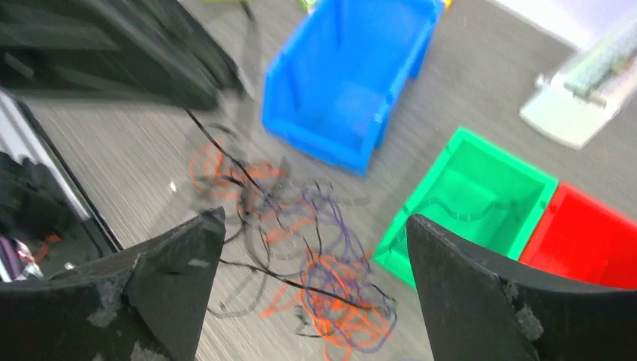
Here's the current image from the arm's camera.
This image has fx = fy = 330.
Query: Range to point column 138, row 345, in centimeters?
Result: approx. 8.0 centimetres
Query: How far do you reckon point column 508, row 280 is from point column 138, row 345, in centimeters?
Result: approx. 9.0 centimetres
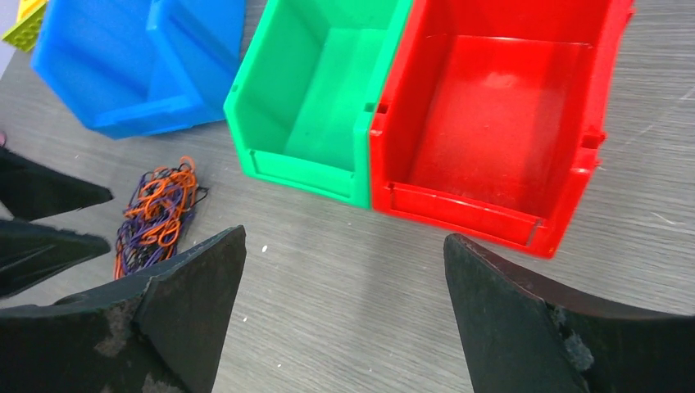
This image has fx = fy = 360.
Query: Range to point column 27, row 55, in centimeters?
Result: approx. 55.4 centimetres
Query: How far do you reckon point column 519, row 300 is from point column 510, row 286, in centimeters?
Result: approx. 0.5 centimetres
